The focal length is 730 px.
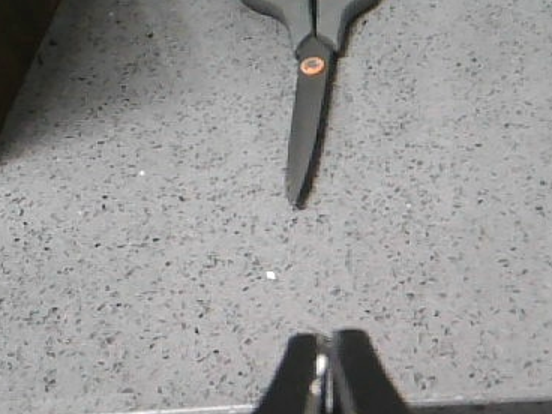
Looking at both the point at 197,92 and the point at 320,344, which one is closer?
the point at 320,344

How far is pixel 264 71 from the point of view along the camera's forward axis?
0.359 meters

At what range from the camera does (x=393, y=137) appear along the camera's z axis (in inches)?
12.22

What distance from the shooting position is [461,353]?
0.237 metres

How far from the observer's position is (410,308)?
25.2cm

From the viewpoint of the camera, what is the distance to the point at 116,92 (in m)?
0.368

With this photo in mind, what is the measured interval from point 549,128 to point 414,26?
0.097 meters

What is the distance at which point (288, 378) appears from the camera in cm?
9.7

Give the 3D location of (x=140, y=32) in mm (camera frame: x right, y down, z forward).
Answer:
(-73, -94, 400)

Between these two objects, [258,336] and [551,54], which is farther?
[551,54]

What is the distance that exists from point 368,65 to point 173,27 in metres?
0.115

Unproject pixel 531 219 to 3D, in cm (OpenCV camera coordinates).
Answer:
(9.5, 0.5, 26.7)

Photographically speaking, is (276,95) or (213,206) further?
(276,95)

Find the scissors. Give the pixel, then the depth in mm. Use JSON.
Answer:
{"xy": [309, 21], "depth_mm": 363}

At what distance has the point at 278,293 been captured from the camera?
0.880 ft

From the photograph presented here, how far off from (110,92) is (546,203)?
216mm

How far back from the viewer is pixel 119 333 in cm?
27.0

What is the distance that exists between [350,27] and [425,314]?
17.5 cm
